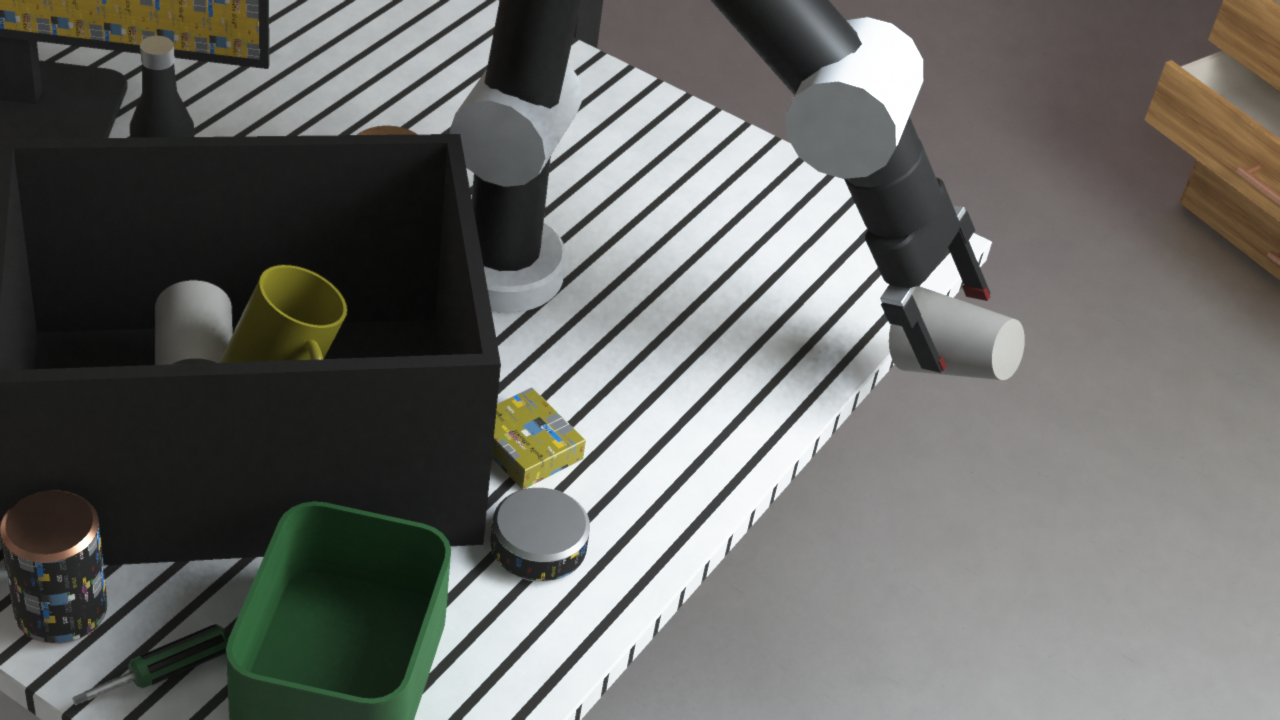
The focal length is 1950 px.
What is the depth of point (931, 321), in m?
1.82
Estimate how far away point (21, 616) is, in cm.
156.1
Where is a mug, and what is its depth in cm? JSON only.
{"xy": [281, 331], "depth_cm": 161.7}
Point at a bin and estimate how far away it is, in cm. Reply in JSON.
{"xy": [339, 618], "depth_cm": 162.6}
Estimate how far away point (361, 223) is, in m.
1.80
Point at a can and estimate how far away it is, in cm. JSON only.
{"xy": [54, 566], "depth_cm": 150.8}
